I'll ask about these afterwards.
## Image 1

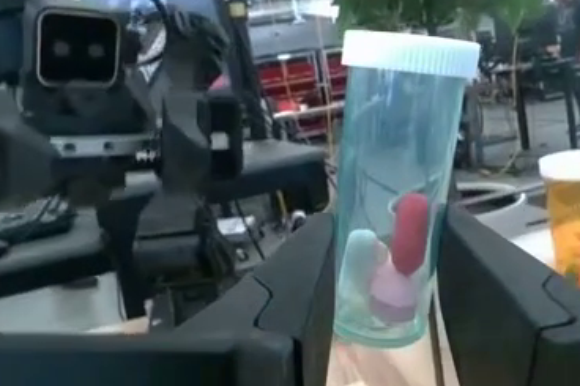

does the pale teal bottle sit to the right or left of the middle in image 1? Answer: Right
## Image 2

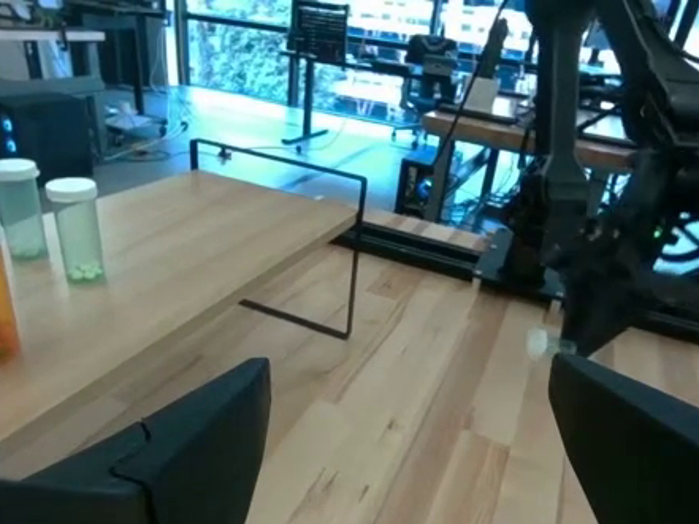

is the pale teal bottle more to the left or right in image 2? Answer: Left
